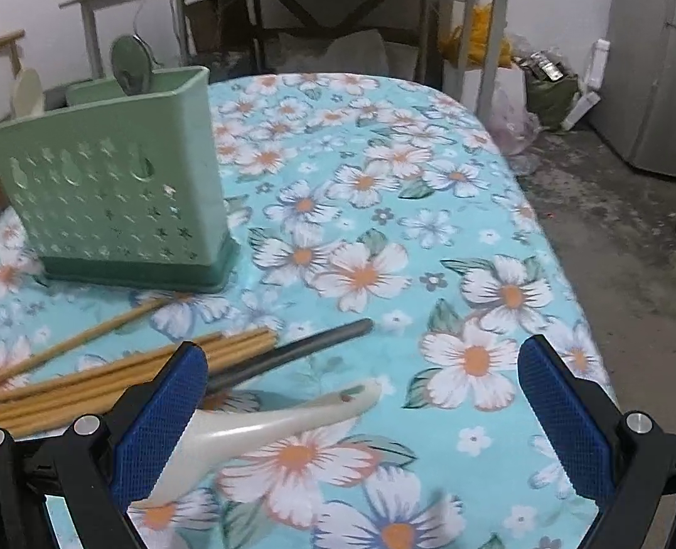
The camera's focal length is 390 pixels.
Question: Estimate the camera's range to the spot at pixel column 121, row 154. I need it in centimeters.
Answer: 19.2 cm.

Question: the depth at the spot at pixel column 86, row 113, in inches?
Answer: 6.8 in.

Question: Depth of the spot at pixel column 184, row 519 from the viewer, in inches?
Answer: 5.9 in.

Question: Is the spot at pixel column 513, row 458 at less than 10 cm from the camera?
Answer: Nope.

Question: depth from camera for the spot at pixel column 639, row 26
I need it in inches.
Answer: 43.5 in.

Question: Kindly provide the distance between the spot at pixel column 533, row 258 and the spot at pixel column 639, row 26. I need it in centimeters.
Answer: 188.5 cm.

